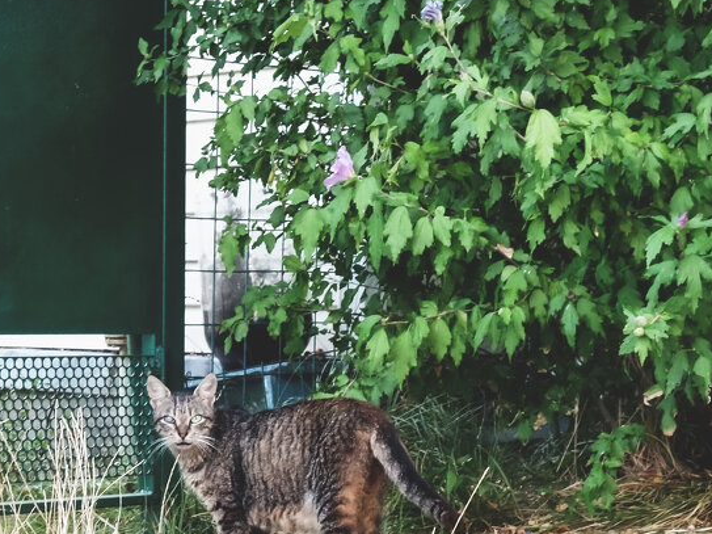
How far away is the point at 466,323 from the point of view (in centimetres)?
430

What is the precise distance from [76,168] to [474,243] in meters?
1.83

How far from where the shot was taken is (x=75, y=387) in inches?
211

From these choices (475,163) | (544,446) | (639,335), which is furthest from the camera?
(544,446)

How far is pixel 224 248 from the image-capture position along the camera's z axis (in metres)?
4.86

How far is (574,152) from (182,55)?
1.65 m

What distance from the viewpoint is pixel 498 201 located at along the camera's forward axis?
4665 millimetres

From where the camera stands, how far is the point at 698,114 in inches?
162

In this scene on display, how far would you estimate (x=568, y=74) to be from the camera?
428 cm

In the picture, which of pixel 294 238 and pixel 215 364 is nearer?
pixel 294 238

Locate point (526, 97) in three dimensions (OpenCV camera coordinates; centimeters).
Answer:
(48, -48, 399)

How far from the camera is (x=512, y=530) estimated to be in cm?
494

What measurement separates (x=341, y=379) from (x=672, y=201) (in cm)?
132

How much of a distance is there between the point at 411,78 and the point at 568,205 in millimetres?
1045

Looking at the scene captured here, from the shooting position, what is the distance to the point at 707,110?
157 inches

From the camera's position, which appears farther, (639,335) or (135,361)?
(135,361)

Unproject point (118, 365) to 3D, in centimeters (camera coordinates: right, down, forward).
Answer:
(-98, 41, 552)

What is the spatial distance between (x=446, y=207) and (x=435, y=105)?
16.7 inches

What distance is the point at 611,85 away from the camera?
429 cm

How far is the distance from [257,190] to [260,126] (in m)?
1.97

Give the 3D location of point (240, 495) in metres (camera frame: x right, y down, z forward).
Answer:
(-0.40, 0.80, 4.70)

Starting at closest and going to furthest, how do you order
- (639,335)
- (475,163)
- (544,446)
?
(639,335) → (475,163) → (544,446)

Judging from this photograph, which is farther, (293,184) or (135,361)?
(135,361)
